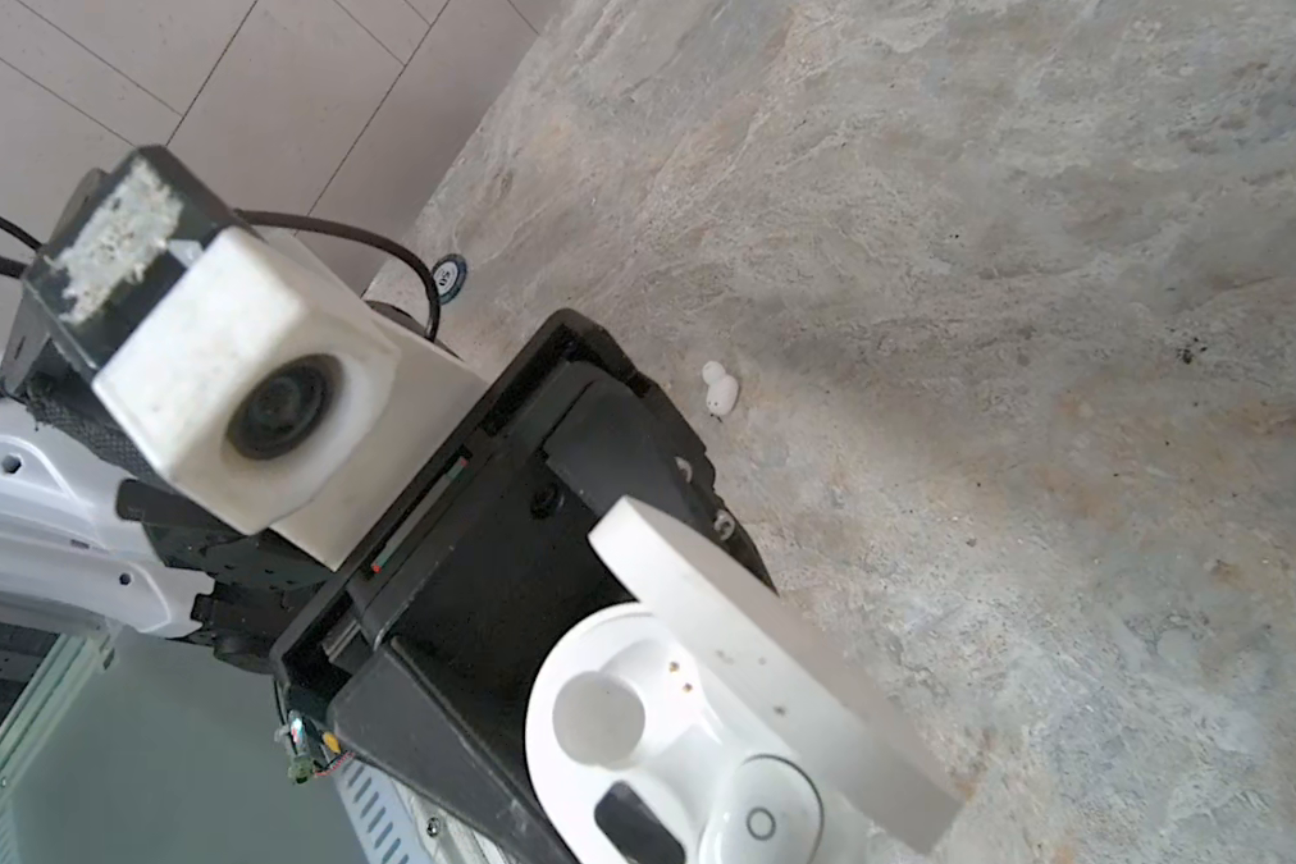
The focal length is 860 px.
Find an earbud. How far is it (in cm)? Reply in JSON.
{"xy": [763, 827], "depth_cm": 12.5}
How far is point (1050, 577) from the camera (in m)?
0.36
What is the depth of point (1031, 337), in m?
0.39
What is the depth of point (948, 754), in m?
0.36
